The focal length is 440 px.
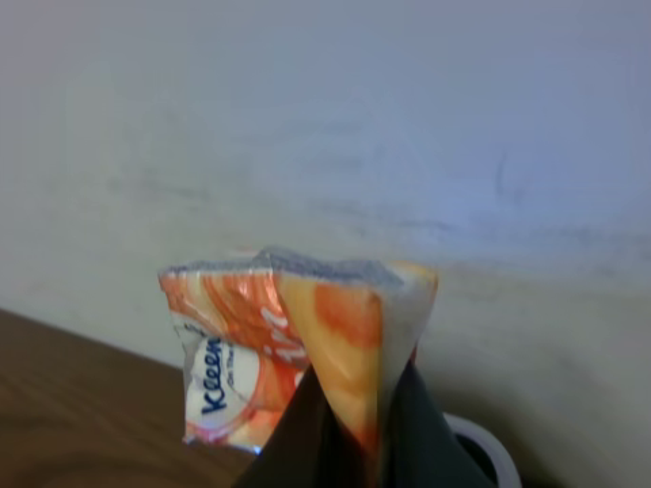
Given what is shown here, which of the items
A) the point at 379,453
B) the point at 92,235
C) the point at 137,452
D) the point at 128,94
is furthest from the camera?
the point at 92,235

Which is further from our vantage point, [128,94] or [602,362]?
[128,94]

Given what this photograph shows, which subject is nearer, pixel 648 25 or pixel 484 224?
pixel 648 25

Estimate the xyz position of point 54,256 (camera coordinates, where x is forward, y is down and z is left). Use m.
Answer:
(0.340, 0.010, 0.200)

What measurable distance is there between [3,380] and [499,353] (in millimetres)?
376

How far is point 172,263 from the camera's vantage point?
279 millimetres

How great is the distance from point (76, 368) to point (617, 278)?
14.95 inches

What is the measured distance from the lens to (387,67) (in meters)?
0.170

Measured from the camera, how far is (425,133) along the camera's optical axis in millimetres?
173

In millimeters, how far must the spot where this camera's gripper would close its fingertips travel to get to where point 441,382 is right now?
141

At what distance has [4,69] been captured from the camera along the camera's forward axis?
27.9cm

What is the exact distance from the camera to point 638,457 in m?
0.186

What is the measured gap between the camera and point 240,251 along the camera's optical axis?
24.8 centimetres

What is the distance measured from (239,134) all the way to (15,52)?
16.0 centimetres

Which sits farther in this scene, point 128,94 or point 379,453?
point 128,94

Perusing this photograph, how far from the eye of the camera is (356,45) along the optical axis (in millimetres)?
172

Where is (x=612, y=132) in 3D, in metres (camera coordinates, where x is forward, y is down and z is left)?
(0.143, -0.038, -0.098)

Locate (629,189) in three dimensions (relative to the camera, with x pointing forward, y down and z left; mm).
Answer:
(147, -19, -107)

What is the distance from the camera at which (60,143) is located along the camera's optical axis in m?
0.282

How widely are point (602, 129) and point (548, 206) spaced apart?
0.107 feet

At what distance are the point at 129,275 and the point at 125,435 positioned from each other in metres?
0.104

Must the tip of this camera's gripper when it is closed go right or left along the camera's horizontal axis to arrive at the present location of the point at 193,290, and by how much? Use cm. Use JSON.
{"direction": "left", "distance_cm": 3.8}

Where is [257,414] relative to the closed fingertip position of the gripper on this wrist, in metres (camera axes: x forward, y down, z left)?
(0.010, 0.006, 0.023)

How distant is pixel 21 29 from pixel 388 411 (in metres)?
0.298

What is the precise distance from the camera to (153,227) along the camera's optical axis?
0.274m

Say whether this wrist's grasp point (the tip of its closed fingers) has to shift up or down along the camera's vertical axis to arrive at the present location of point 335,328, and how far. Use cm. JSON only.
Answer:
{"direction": "up", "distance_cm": 2.0}

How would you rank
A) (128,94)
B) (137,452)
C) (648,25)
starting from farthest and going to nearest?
(137,452) > (128,94) > (648,25)
